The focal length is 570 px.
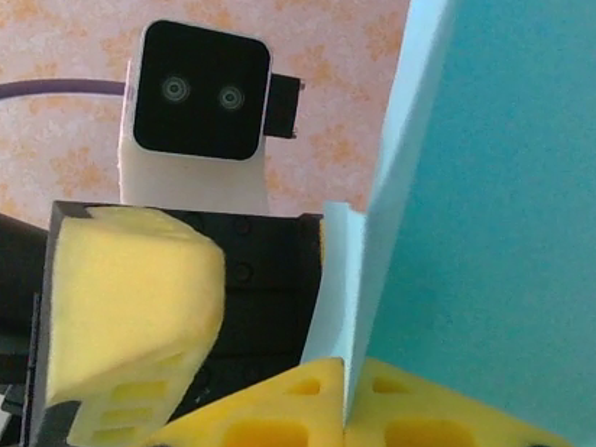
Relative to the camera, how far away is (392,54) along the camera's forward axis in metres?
0.63

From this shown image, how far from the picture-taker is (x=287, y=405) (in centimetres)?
7.6

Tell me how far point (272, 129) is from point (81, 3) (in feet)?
1.55

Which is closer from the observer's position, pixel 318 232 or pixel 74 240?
pixel 74 240

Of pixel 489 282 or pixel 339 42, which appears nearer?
pixel 489 282

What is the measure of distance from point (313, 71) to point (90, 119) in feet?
0.79

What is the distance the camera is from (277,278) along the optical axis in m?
0.19

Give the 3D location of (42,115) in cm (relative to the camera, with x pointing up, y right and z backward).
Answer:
(11.2, -26.0, -59.4)

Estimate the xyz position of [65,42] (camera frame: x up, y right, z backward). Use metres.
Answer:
(0.185, -0.236, -0.583)

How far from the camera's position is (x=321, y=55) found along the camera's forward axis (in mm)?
619

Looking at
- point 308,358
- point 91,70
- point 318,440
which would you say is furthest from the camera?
point 91,70

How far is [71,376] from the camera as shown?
10.5 cm

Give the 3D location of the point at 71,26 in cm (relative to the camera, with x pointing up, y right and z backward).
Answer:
(20.1, -23.0, -57.8)

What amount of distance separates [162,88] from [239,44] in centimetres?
2.9

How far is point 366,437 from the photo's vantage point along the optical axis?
67mm

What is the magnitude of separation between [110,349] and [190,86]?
0.10 meters

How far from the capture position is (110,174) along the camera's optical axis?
62.2 centimetres

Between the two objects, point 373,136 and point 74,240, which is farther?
point 373,136

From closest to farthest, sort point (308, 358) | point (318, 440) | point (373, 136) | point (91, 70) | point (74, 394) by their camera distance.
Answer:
point (318, 440) → point (74, 394) → point (308, 358) → point (91, 70) → point (373, 136)

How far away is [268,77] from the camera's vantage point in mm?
190

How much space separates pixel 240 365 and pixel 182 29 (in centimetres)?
10.6

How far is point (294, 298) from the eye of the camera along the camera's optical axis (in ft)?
0.62

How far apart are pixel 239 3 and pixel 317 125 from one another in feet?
0.52
